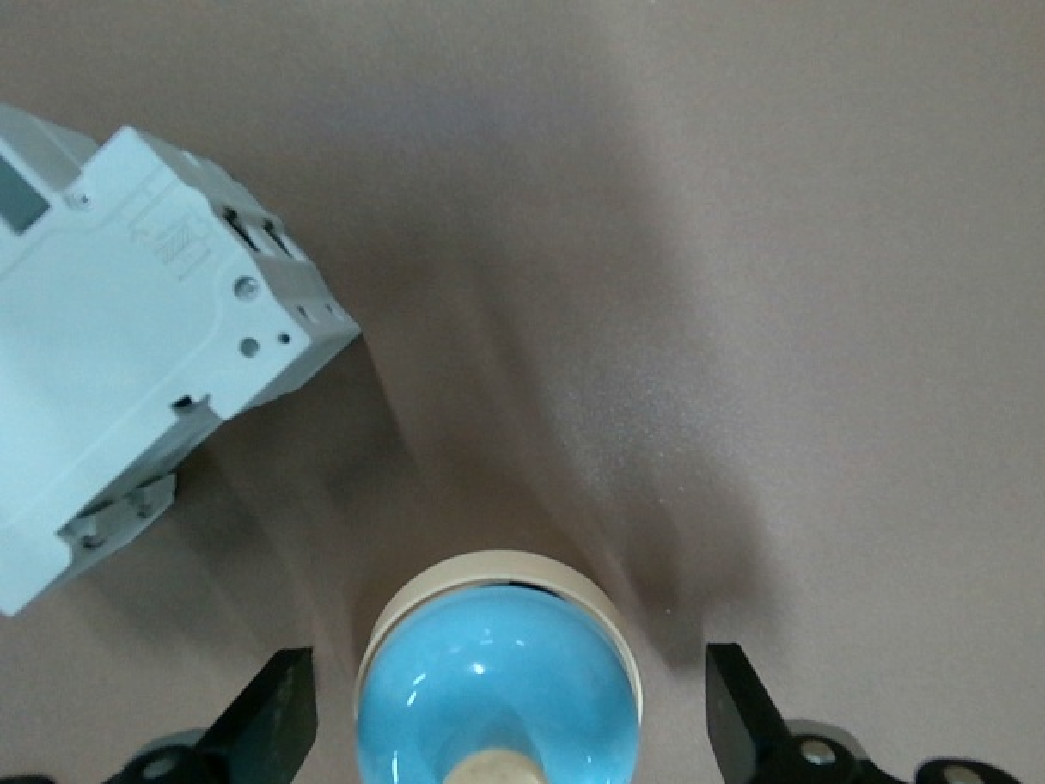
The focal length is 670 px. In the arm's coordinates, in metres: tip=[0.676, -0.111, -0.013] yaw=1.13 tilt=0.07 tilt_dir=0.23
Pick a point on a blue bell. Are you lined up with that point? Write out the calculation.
Blue bell: at (499, 705)
Going straight down, the gripper lands at: (510, 657)
Offset right in the image ≈ -0.001 m
Offset up in the image ≈ 0.013 m, after correcting for the viewing angle (in raw pixels, the point is below the landing spot)
Image right, in the arm's axes = (cos(yaw), sin(yaw)) = (cos(1.13), sin(1.13)) = (0.427, 0.904)
Image up, in the arm's axes = (-sin(yaw), cos(yaw)) = (-0.904, 0.427)
Move = offset right · image right + offset up · image up = -0.001 · (0.427, 0.904) + 0.013 · (-0.904, 0.427) = (-0.012, 0.005) m
New position = tip + move = (0.676, -0.111) + (-0.012, 0.005) = (0.664, -0.106) m
Length of the move = √((-0.012)² + 0.005²) = 0.013 m
Lined up (within 0.02 m)? 0.013 < 0.02, so yes
